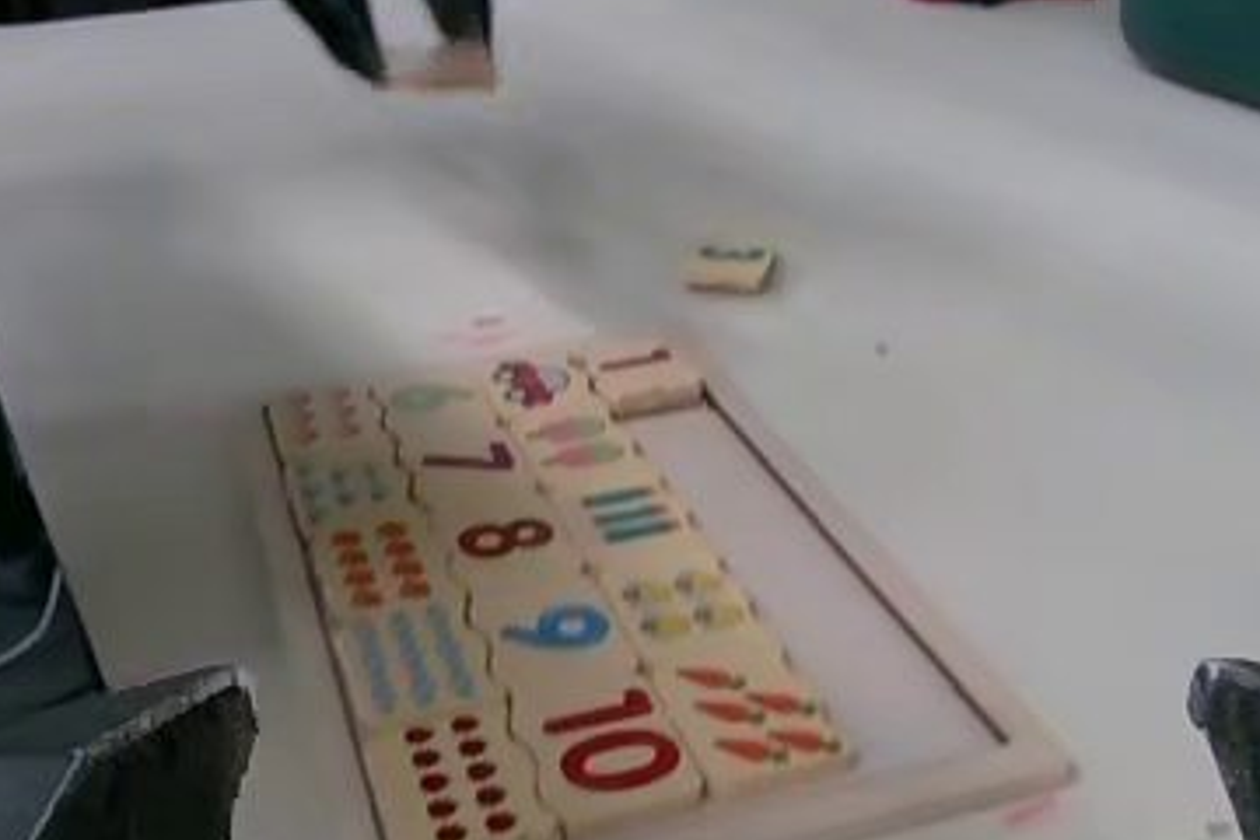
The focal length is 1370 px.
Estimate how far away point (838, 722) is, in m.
0.255
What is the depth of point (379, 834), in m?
0.236
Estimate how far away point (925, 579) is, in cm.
29.5
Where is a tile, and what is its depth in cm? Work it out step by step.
Pixel: (449, 778)
Edges: (378, 819), (532, 772)
Apparent size = sqrt((532 - 378)**2 + (819 - 772)**2) = 161 px
Real size ~ 2.8 cm
Depth = focal length * real size / apparent size = 1370 * 2.8 / 161 = 23.8 cm
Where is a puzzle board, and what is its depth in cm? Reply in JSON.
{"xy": [631, 666], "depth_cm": 26.7}
